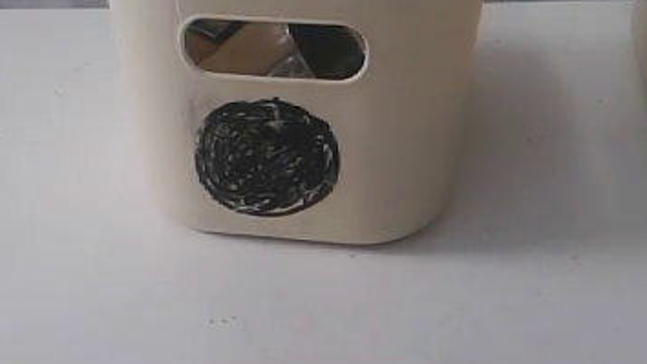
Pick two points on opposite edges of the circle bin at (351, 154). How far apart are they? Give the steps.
Real size ≈ 15.5 cm
Opposite edges: (116, 38), (474, 38)
Size in the image = 474 − 116 = 358 px
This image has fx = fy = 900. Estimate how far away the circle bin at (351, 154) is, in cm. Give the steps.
Distance = focal length × real size / size in the image = 900 × 15.5 / 358 = 39.0 cm
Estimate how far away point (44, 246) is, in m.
0.447
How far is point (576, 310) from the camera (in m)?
0.397
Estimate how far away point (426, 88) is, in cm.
38.3
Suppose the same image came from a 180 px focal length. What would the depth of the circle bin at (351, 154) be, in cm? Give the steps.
Distance = focal length × real size / size in the image = 180 × 15.5 / 358 = 7.8 cm
